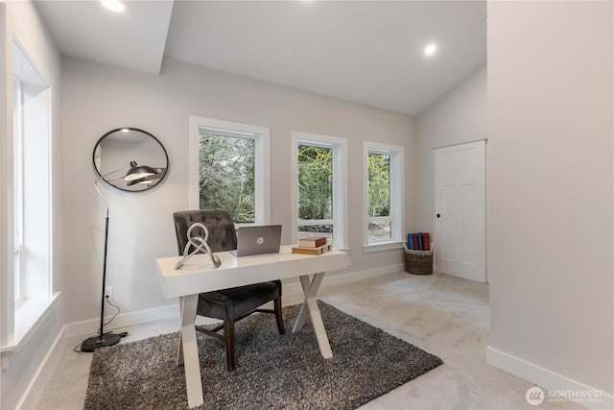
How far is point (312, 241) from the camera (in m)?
1.99
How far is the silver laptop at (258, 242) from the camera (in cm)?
191.7
